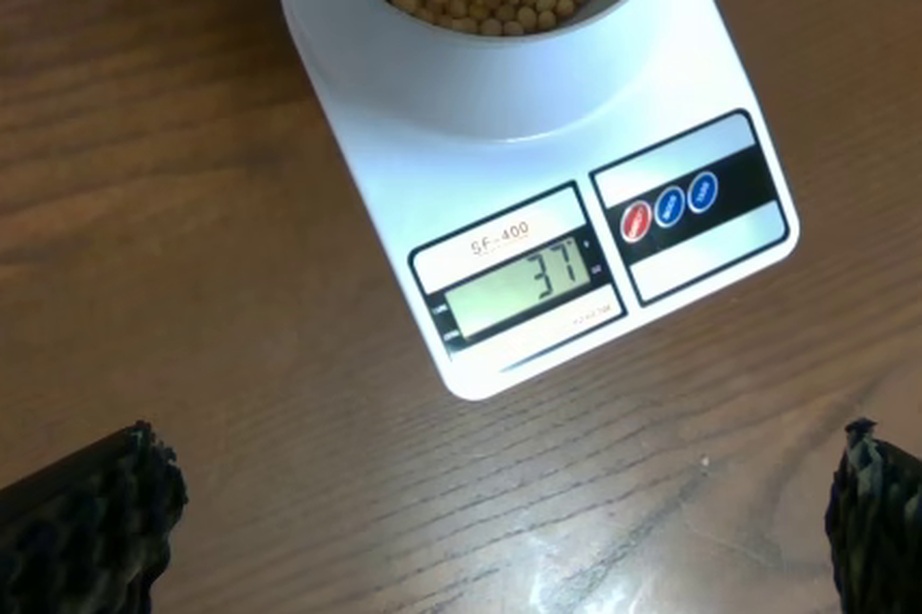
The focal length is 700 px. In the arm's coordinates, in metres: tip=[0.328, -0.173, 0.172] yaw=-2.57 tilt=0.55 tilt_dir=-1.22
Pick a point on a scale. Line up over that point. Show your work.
Scale: at (679, 145)
Where the gripper would land: (447, 359)
Error right in the picture ~ 0.086 m
Error up in the picture ~ 0.079 m
Picture right, in the arm's axes = (cos(yaw), sin(yaw)) = (cos(-2.57), sin(-2.57)) = (-0.841, -0.541)
Picture up, in the arm's axes = (-sin(yaw), cos(yaw)) = (0.541, -0.841)
Move = error right * picture right + error up * picture up = 0.086 * (-0.841, -0.541) + 0.079 * (0.541, -0.841) = (-0.030, -0.113) m
Target = tip + move = (0.328, -0.173) + (-0.030, -0.113) = (0.298, -0.286) m
Distance to move = sqrt((-0.030)**2 + (-0.113)**2) = 0.117 m
Already lined up (within 0.02 m)? 0.117 >= 0.02, so no
